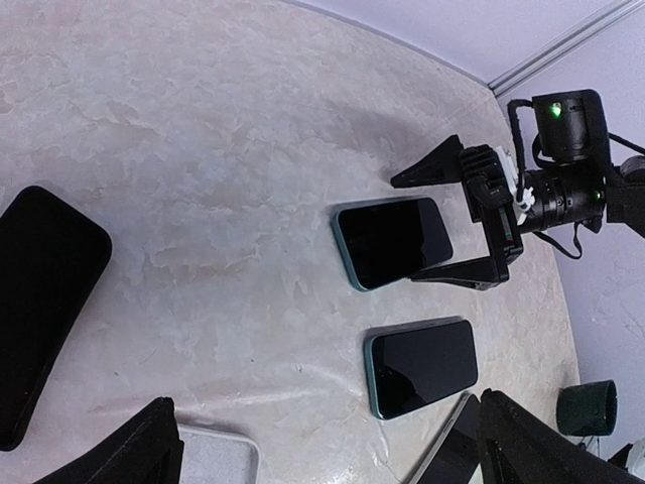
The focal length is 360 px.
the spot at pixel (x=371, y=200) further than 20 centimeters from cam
Yes

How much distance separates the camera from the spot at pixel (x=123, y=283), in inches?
Approximately 7.7 inches

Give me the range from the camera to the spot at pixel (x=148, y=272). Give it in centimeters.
Approximately 20.8 centimeters

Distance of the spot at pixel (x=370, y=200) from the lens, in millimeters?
Approximately 334 millimeters

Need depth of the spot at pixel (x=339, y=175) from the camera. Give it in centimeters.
Approximately 32.2 centimeters

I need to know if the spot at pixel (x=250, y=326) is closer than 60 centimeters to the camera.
Yes

